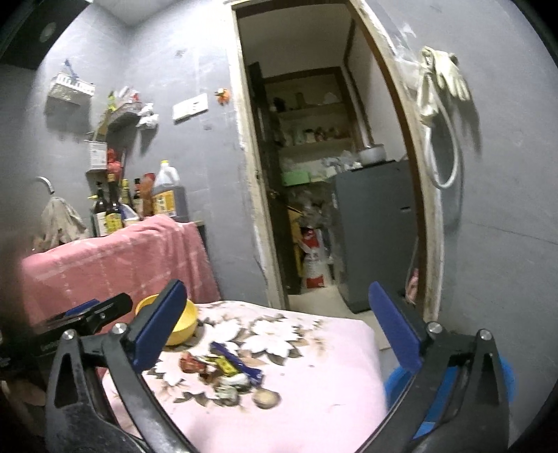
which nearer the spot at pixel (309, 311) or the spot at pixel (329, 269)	the spot at pixel (309, 311)
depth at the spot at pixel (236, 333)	392 millimetres
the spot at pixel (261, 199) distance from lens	812 millimetres
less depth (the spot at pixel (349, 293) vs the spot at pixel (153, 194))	the spot at pixel (153, 194)
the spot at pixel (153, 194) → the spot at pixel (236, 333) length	591 millimetres
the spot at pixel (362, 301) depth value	1170 millimetres
